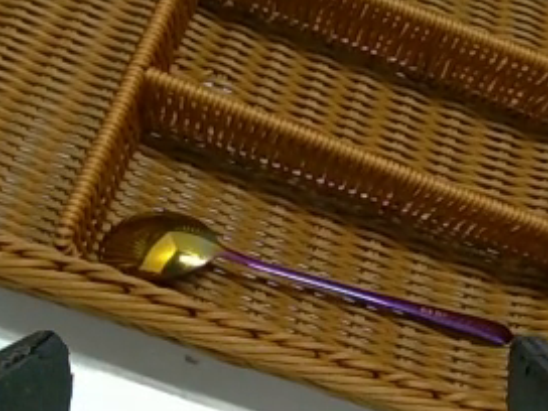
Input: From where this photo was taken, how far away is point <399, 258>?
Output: 40.1 centimetres.
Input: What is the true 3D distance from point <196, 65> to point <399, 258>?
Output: Estimated: 14.6 centimetres.
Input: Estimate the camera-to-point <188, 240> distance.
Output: Depth: 37.1 centimetres.
